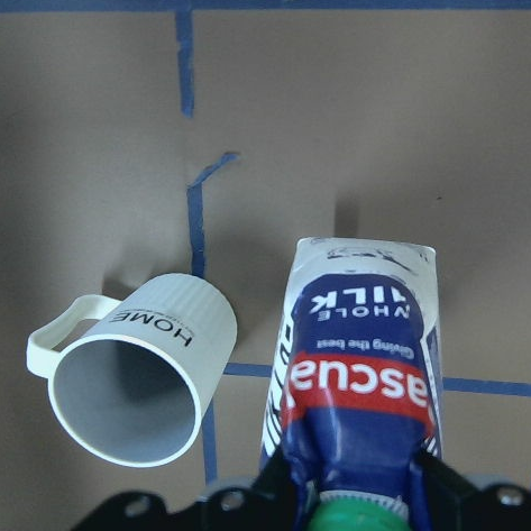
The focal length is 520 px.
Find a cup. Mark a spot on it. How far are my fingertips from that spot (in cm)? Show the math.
Where the fingertips would meet: pixel (342, 449), depth ~ 16.0 cm
Cup: pixel (134, 384), depth ~ 33.1 cm
Forward = object depth - fingertip depth = 33.1 - 16.0 = 17.1 cm
Right of the fingertips ~ -12.0 cm
Down from the fingertips ~ 2.0 cm
Total distance = sqrt(forward**2 + right**2 + down**2) = sqrt(17.1**2 + (-12.0)**2 + 2.0**2) = 21.0 cm
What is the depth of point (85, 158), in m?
0.33
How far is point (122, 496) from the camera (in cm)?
11.0
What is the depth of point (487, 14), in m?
0.28
